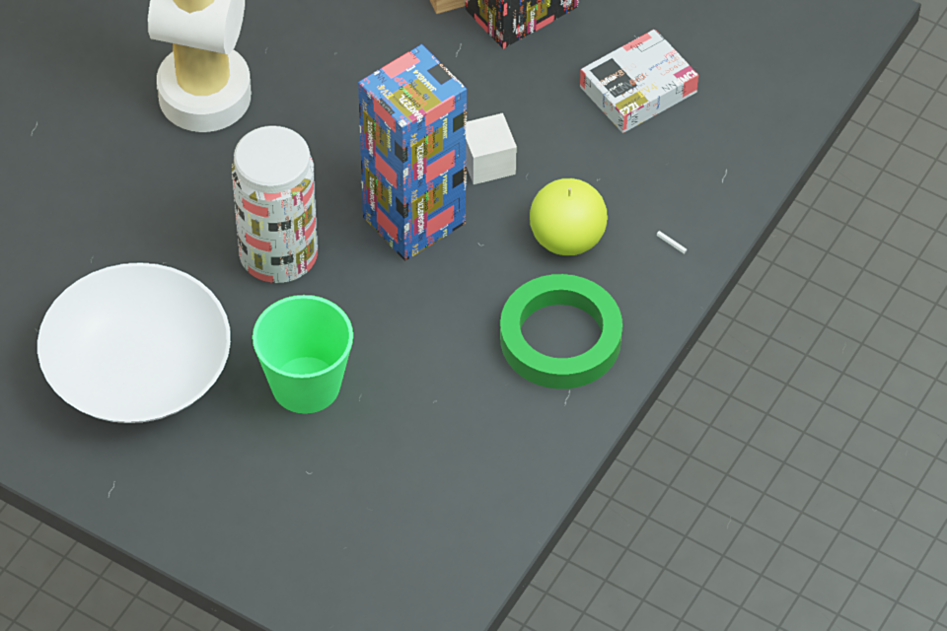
I need the width of the jar near (274, 204).
Approximately 7 cm.
teleop here, will the roll of tape near (556, 367) fit between the pads at 5 cm open?
Nope
Measure the width of the box near (413, 152) from the image.
roughly 9 cm
